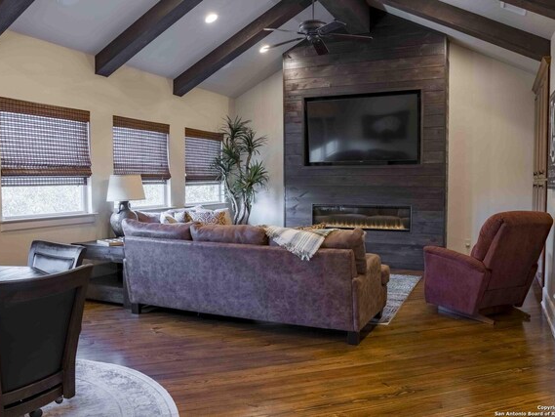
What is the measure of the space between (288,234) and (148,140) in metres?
3.58

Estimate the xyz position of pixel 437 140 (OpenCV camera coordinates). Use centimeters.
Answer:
(221, -94, 671)

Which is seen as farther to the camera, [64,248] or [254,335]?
[254,335]

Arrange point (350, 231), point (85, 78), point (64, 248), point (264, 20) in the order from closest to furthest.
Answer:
point (64, 248)
point (350, 231)
point (85, 78)
point (264, 20)

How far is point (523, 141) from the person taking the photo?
6686 mm

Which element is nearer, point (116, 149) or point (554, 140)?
point (554, 140)

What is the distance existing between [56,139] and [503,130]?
228 inches

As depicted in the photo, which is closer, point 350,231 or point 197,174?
point 350,231

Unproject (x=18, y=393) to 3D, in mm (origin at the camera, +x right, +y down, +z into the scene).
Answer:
(-995, 707, 1825)

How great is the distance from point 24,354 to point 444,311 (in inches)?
151

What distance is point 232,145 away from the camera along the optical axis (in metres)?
8.16

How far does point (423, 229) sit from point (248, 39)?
3618mm

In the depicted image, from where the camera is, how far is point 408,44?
6.79 meters

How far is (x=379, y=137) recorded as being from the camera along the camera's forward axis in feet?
23.2

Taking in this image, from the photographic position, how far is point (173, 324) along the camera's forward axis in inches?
169

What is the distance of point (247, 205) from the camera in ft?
26.1

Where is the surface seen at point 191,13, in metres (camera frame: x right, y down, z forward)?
(-1.04, -2.36, 5.81)

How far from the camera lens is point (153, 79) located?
6.71 m

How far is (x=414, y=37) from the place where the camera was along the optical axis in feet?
22.2

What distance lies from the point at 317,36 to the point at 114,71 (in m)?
2.58

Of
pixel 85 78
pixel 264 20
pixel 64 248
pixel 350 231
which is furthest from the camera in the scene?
pixel 264 20

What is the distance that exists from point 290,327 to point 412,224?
10.9 ft

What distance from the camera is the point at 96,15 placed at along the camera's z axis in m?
5.04
